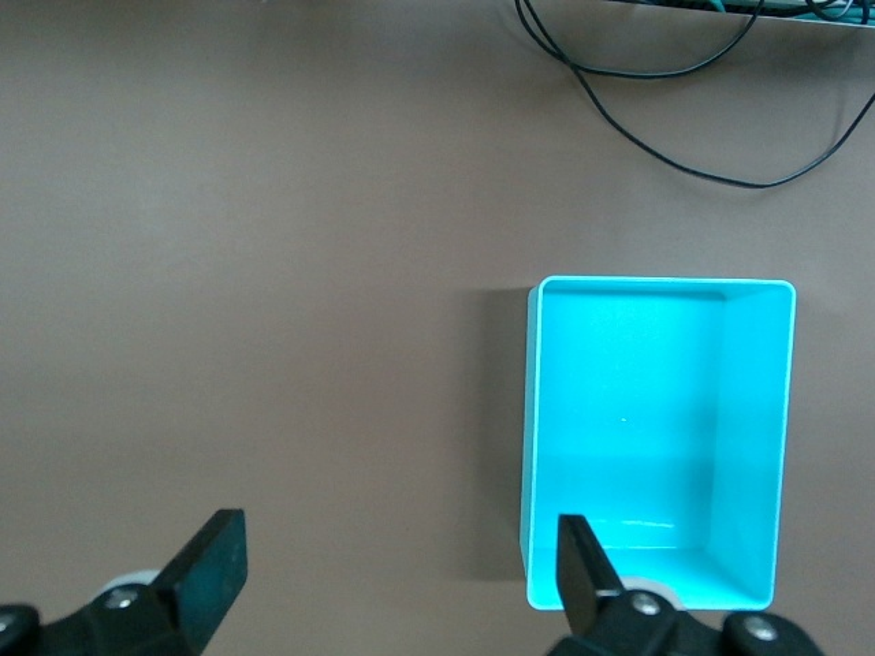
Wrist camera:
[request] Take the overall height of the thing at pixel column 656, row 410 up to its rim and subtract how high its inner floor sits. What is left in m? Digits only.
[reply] 0.097
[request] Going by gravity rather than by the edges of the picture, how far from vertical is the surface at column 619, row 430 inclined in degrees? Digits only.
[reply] 90
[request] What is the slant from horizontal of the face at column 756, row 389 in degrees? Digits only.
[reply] 88
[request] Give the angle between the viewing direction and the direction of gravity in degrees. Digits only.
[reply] 4
